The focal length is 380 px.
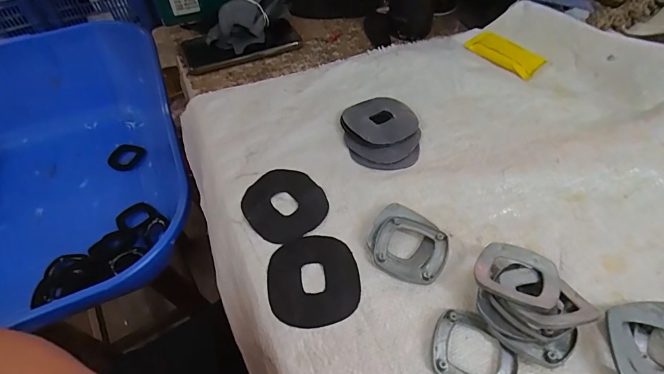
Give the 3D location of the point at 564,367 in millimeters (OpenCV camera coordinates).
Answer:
(173, 134, 284)

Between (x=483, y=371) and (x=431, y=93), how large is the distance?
32.4cm

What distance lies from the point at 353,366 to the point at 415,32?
1.577 ft

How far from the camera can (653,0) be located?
21.74 inches

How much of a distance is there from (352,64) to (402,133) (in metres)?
0.150

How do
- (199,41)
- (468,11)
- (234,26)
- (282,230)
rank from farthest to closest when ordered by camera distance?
(468,11)
(199,41)
(234,26)
(282,230)

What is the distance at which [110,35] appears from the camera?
75.0cm

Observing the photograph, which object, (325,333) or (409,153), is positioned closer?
(325,333)

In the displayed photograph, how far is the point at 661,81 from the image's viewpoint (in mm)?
459

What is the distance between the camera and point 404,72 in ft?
1.669

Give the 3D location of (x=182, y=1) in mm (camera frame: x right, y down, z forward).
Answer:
(-229, -283, 584)

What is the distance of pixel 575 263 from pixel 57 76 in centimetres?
95.0

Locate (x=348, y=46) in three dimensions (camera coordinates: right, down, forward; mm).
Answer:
(25, -210, 571)

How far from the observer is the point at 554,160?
1.310 ft

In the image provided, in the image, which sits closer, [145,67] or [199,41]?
[199,41]

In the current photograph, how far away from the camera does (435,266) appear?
32.8cm

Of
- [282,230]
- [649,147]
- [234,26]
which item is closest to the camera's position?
[282,230]

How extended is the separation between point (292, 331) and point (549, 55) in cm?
48.6

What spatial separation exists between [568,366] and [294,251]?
23.1 cm

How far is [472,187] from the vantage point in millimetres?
386

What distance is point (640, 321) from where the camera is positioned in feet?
0.958

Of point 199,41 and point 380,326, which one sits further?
point 199,41

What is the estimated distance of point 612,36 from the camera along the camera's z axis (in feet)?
1.576
